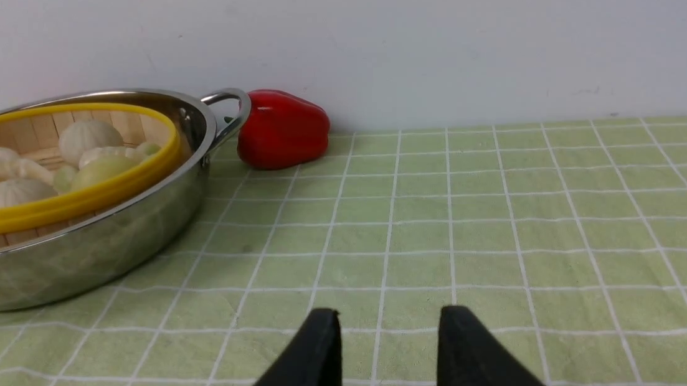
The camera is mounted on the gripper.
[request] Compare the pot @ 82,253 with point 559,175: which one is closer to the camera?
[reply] That's the pot @ 82,253.
